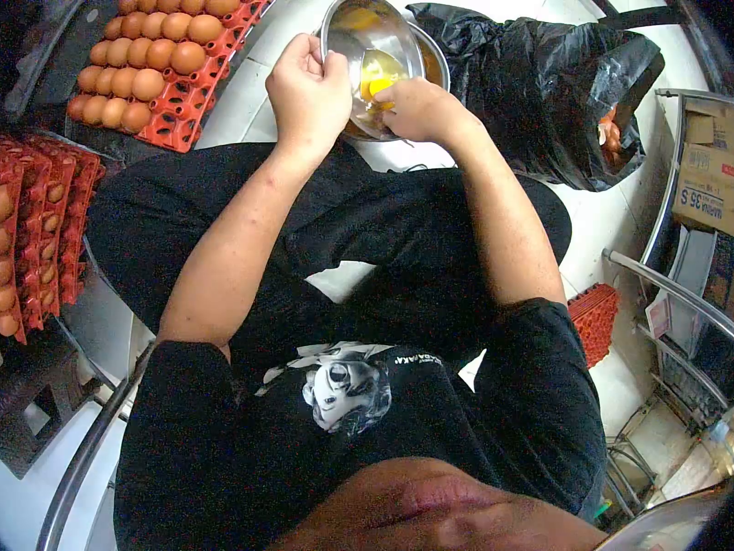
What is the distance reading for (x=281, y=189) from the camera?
0.822ft

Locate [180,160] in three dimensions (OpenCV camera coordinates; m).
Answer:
(-0.234, -0.149, 0.281)

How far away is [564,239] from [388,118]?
33.2 cm

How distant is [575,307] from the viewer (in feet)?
2.241

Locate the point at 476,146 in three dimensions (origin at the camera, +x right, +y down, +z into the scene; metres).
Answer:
(0.124, -0.143, 0.277)

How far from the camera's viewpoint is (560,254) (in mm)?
381

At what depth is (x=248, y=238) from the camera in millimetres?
257

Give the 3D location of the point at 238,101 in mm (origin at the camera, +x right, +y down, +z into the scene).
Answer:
(-239, -336, 425)

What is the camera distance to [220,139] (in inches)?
17.48

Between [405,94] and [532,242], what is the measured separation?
23.4 cm

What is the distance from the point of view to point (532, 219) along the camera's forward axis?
0.300m

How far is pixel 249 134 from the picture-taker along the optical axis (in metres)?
0.470

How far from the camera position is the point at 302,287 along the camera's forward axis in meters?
0.509

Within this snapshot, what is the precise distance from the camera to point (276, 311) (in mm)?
480
